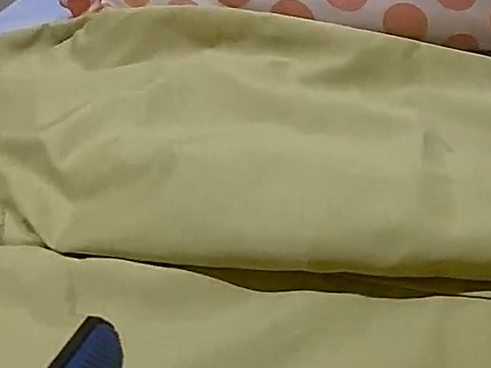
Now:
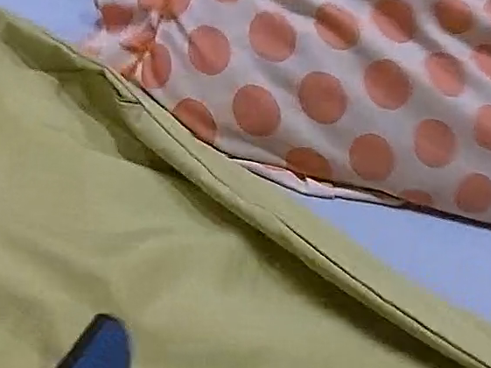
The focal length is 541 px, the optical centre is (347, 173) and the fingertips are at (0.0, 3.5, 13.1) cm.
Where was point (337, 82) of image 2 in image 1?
out of view
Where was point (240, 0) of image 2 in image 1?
out of view
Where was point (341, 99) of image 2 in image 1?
out of view
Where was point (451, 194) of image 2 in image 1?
[379, 28]
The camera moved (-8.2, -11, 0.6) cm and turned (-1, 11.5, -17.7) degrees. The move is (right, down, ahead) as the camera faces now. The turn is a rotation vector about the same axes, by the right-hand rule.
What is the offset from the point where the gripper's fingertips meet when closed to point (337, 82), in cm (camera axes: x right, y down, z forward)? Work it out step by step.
Match in image 1: out of view, so can't triangulate
Estimated depth ≈ 30.3 cm
Right of the camera = (x - centre x) * depth / focal length = (337 - 347) * 30.3 / 541 = -0.6 cm
Down from the camera = (y - centre y) * depth / focal length = (82 - 173) * 30.3 / 541 = -5.1 cm
From the fingertips = (right, down, depth) - fingertips = (-0.6, -5.1, 30.3) - (0.0, 3.5, 13.1) = (-0.6, -8.6, 17.2) cm
Between the fingers? no
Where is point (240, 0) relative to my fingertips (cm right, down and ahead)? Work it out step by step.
Match in image 1: out of view, so can't triangulate
Estimated depth ≈ 29.8 cm
Right of the camera ≈ -6.2 cm
Down from the camera ≈ -10.1 cm
From the fingertips = (right, down, depth) - fingertips = (-6.2, -10.1, 29.8) - (0.0, 3.5, 13.1) = (-6.2, -13.6, 16.7) cm
Between the fingers? no
